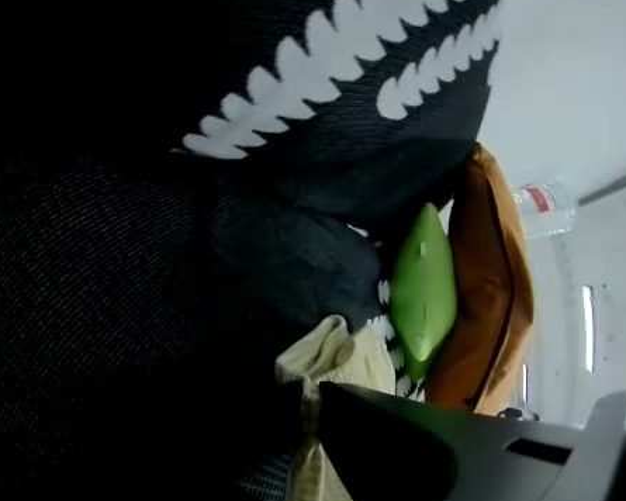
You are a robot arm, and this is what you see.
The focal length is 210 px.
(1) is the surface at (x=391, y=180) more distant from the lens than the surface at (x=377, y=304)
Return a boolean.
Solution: False
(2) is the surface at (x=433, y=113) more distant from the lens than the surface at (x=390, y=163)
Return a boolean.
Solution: False
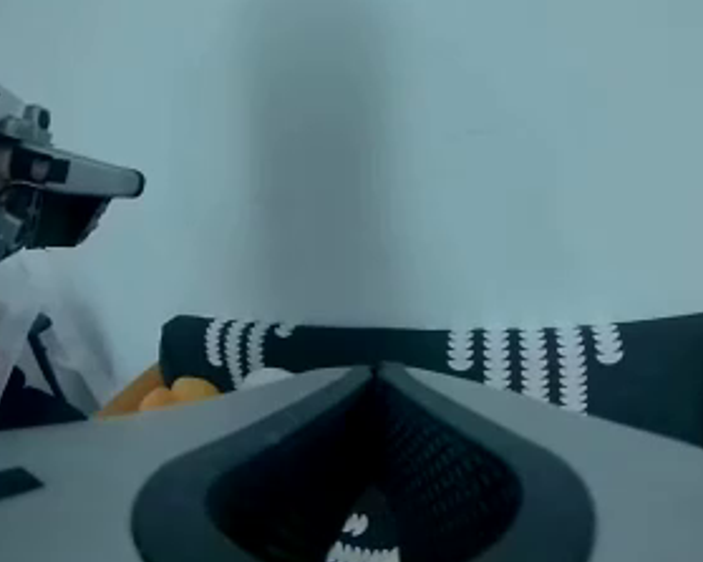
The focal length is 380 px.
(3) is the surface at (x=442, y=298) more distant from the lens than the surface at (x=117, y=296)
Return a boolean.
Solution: False
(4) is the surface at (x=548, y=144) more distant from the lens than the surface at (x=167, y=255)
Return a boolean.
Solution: False
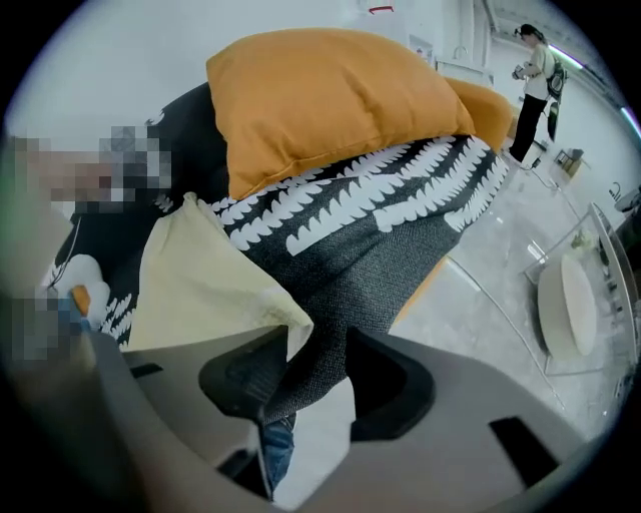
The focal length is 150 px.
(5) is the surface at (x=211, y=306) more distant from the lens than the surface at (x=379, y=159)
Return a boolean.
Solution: False
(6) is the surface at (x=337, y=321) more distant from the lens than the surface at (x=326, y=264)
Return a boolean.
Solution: False
